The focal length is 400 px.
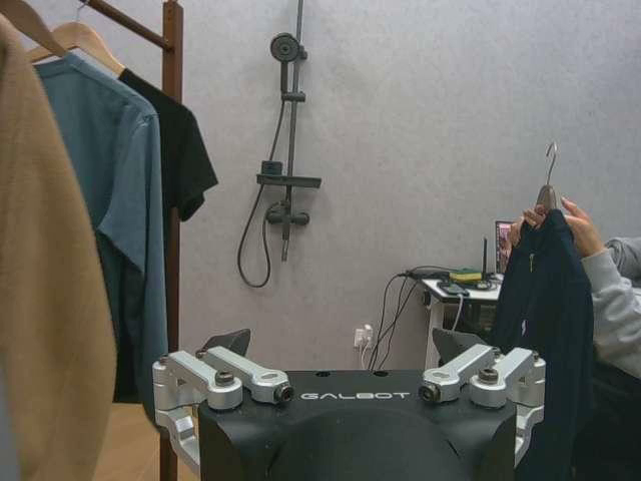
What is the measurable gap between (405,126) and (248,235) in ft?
2.88

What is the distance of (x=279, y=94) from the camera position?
1.77m

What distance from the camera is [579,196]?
1854 mm

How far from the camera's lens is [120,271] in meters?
0.72

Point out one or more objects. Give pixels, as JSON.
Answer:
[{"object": "garment", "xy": [546, 302]}]

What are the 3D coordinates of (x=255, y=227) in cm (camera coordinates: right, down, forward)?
(-31.0, -8.3, 183.4)

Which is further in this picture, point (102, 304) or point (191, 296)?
point (191, 296)

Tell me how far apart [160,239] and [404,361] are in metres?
1.47

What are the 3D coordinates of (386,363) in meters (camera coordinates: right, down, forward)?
(0.304, 0.565, 1.899)

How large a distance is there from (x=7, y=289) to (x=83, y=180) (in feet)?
1.13

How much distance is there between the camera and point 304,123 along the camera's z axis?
5.869 feet

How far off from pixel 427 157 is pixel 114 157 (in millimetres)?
1436

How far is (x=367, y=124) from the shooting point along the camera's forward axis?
70.78 inches

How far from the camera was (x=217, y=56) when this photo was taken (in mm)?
1743

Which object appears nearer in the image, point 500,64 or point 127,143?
point 127,143

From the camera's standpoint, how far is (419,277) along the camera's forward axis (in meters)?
1.63

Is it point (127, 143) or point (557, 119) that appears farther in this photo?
point (557, 119)

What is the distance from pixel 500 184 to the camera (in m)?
1.85
